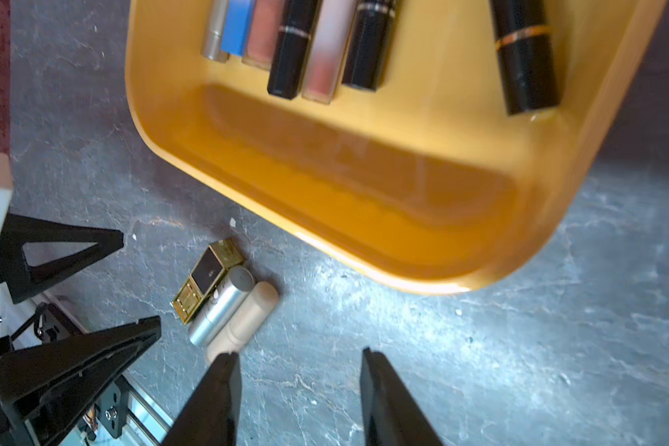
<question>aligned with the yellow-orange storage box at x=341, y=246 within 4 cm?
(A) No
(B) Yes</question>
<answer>(B)</answer>
